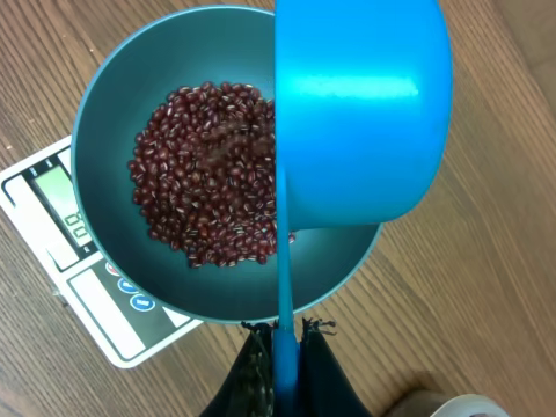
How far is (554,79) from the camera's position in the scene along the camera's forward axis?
1.277ft

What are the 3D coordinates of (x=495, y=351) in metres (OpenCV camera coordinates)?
(0.212, 0.139, 0.353)

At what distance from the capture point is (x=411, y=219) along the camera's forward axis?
0.338m

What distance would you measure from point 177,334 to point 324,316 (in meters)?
0.118

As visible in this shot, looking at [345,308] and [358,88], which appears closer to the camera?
[358,88]

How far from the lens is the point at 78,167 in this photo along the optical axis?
0.179 meters

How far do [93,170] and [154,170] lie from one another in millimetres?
42

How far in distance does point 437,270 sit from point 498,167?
5.04 inches

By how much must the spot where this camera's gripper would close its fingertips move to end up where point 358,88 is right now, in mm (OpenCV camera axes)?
(16, -66, 2)

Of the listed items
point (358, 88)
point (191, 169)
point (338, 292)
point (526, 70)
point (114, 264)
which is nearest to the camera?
point (358, 88)

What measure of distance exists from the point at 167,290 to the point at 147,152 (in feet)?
0.284

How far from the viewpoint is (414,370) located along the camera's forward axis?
32.9cm

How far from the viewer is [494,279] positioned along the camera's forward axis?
0.358 metres

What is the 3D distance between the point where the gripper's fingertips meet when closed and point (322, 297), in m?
0.107

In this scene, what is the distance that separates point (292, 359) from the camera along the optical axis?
7.0 centimetres

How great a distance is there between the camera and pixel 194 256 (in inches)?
9.38

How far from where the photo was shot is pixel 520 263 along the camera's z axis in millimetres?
368

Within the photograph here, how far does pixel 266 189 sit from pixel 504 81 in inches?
11.78

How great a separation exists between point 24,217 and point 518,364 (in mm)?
443

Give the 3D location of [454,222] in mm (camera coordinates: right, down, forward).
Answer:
(169, 14, 350)

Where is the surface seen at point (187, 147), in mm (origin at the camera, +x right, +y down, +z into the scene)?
(-56, -38, 237)

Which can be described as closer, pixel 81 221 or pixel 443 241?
pixel 81 221

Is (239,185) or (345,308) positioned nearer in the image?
(239,185)

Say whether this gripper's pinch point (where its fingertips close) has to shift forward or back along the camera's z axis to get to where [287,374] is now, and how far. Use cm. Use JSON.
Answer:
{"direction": "back", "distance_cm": 2.7}

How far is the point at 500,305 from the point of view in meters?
0.358

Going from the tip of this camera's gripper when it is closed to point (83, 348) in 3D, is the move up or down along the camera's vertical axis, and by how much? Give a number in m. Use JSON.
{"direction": "down", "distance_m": 0.062}

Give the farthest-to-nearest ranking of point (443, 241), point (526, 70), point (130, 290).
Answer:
point (526, 70) > point (443, 241) > point (130, 290)
